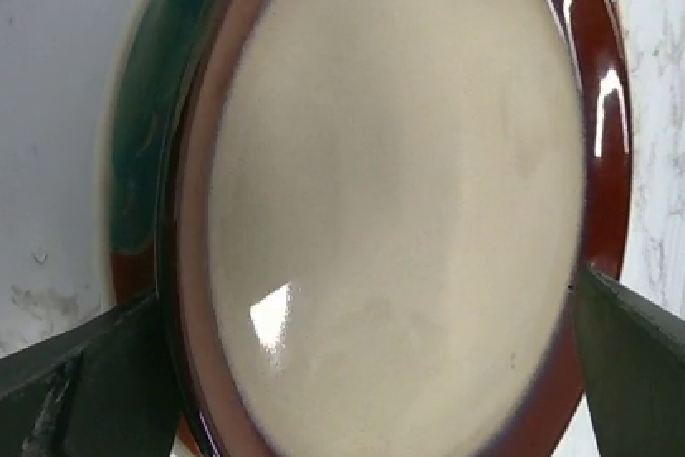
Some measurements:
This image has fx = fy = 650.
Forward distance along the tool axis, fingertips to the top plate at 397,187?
4.8 cm along the approach axis.
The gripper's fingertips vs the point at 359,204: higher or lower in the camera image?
The gripper's fingertips are lower in the camera image.
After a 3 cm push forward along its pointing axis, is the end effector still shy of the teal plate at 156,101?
No
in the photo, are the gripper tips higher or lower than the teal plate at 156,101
The gripper tips are lower in the photo.
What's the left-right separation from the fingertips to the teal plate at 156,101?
Best guess: 4.2 cm left.
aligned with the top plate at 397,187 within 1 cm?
No
